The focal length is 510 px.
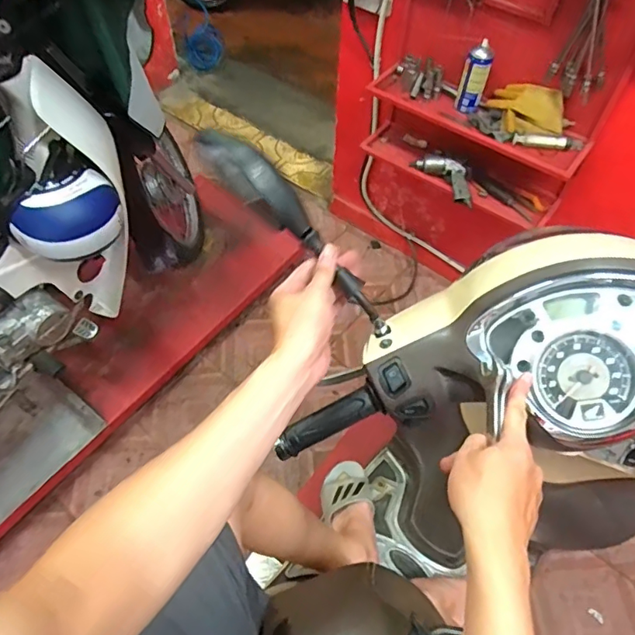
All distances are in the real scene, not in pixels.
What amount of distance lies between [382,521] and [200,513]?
81.0 cm

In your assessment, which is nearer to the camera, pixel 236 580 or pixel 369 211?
pixel 236 580

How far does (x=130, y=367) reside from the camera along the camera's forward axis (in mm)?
1578

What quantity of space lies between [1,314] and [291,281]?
3.558 feet

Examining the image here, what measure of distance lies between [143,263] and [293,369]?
45.24 inches

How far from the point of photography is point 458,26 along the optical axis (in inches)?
53.35

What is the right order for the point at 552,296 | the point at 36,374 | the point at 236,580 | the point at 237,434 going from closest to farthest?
the point at 237,434
the point at 552,296
the point at 236,580
the point at 36,374

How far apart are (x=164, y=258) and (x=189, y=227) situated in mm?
358

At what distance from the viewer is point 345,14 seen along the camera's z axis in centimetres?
149.3

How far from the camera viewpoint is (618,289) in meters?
0.489

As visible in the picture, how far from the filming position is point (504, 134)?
4.359ft

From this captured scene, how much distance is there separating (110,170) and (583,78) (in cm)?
113.8

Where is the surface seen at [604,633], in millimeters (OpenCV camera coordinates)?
(738, 814, 1319)

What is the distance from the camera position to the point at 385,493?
3.717 ft

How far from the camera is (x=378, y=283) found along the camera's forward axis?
2.119 m

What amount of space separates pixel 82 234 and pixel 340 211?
1066mm

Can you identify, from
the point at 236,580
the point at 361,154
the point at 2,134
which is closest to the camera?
the point at 236,580

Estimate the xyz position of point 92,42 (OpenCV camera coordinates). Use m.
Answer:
(-0.468, -0.574, 1.068)

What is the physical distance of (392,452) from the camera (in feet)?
3.807

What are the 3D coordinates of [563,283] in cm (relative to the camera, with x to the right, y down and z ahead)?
(23.8, -3.3, 49.6)

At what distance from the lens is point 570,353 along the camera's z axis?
504 mm

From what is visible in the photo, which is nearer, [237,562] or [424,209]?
[237,562]

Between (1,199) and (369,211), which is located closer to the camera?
(1,199)
